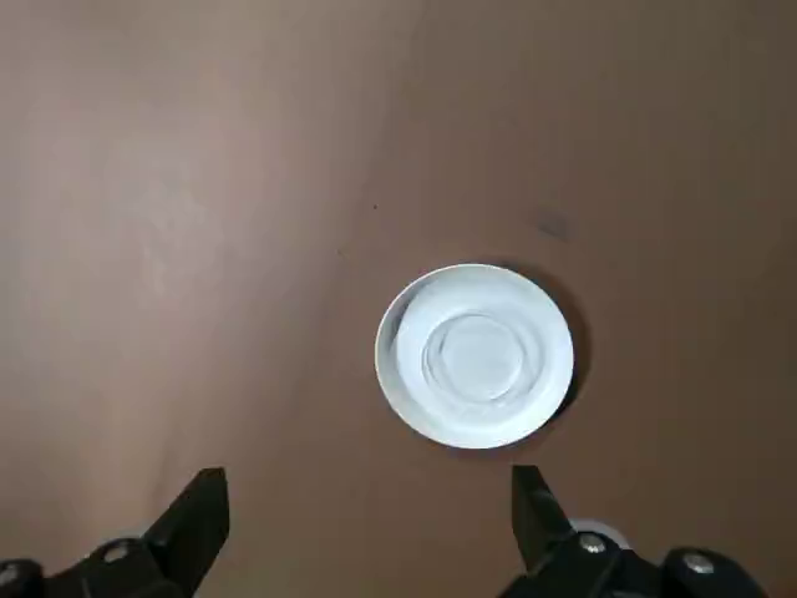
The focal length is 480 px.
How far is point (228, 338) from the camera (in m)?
0.506
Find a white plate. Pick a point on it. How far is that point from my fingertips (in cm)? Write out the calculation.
Where the fingertips would meet: pixel (373, 470), depth ≈ 15.6 cm
White plate: pixel (475, 358), depth ≈ 46.4 cm
Ahead = object depth - fingertip depth = 46.4 - 15.6 = 30.8 cm
Right of the fingertips ≈ 8.1 cm
Down from the fingertips ≈ 0.0 cm
Straight-line distance = sqrt(ahead^2 + right^2 + down^2) = sqrt(30.8^2 + 8.1^2 + 0.0^2) = 31.8 cm
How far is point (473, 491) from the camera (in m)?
0.502
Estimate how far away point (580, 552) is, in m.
0.093
